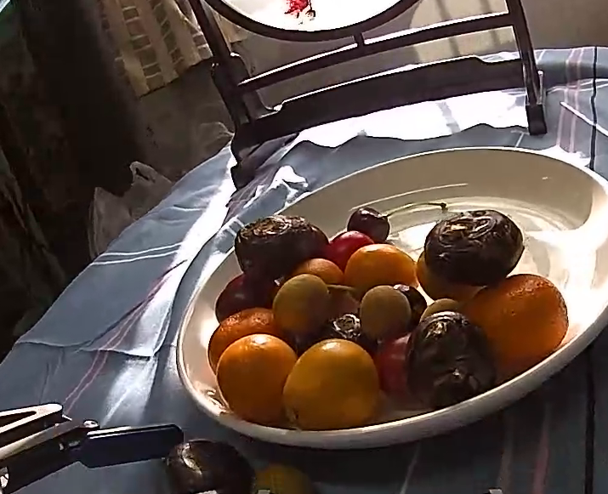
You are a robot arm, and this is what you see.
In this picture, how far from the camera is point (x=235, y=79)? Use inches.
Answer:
25.0
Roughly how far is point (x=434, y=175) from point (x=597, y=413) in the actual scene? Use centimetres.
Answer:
22.7
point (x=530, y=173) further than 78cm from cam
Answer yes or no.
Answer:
No
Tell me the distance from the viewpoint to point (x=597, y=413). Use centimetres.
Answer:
17.5
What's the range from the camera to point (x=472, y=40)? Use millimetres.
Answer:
1123
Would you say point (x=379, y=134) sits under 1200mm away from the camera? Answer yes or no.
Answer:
Yes
